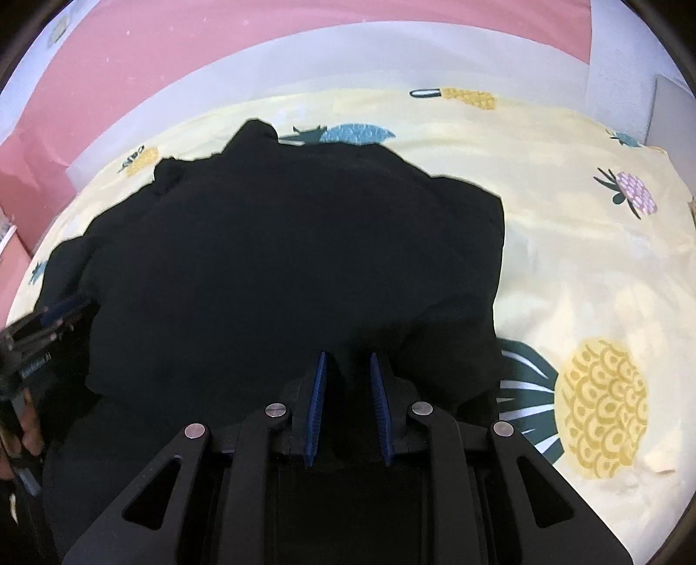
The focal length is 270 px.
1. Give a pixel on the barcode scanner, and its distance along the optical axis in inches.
I can't find the barcode scanner in this picture.
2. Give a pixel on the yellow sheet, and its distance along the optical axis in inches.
(566,217), 8.1 in
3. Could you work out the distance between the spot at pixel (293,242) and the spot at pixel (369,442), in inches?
Approx. 4.3 in.
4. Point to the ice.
I don't see the ice anywhere in the frame.
